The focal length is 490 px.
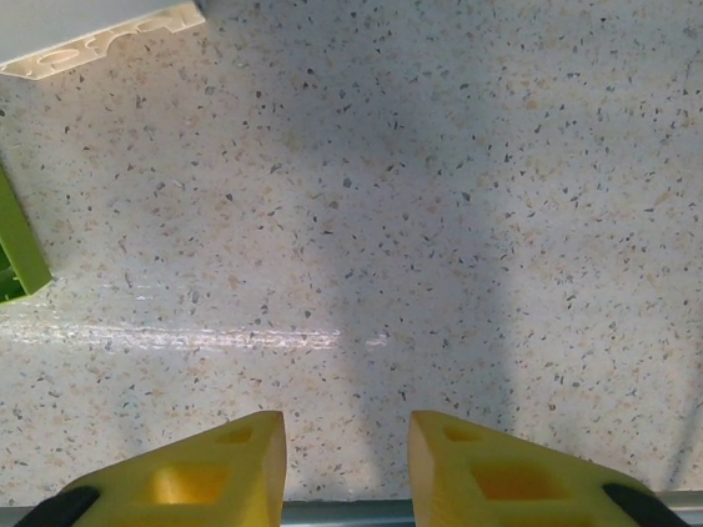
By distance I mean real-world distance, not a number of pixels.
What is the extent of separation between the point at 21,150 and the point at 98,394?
0.333 ft

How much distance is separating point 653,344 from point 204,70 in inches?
9.36

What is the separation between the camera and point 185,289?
19.7 centimetres

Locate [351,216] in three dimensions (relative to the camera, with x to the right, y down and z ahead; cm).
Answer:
(0.0, -1.9, 19.9)

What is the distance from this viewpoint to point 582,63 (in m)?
0.196

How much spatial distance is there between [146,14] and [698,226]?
0.794 ft

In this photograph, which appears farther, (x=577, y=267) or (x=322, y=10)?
(x=577, y=267)

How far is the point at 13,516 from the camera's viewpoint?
212mm

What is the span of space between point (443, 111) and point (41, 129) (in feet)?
0.494

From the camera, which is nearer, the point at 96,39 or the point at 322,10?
the point at 96,39

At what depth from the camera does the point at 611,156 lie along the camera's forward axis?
20.9cm

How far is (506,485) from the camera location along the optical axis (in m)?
0.072

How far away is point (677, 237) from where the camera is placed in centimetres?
22.5

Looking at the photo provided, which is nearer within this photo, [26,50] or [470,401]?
[26,50]

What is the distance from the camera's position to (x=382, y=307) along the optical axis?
0.696 feet

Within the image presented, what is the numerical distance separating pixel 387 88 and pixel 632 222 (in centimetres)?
12.6

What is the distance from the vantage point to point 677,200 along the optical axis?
0.220 meters

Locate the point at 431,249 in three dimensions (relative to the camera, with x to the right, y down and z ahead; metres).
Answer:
(0.034, -0.006, 0.208)

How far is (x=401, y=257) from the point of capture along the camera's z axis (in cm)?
20.7

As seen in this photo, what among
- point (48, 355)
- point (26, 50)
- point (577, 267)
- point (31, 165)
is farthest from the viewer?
point (577, 267)

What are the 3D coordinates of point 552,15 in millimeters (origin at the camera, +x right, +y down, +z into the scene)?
(78, -97, 189)

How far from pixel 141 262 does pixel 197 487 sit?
0.452 ft

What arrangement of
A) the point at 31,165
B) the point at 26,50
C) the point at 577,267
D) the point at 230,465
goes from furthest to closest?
the point at 577,267
the point at 31,165
the point at 26,50
the point at 230,465
